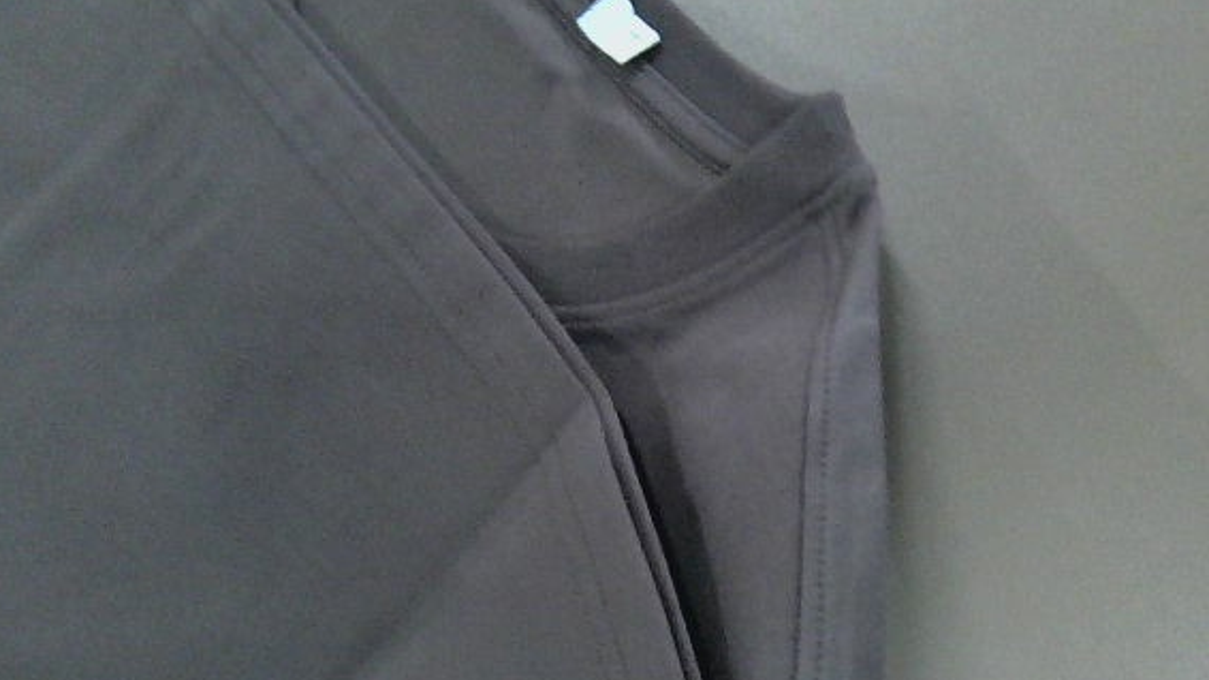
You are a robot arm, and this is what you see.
By my estimate, the label is 242 millimetres from the camera.
To fit around the label, the fingers should spread 13 millimetres.
Seen from the camera, the folded layers lie at a depth of 270 millimetres.
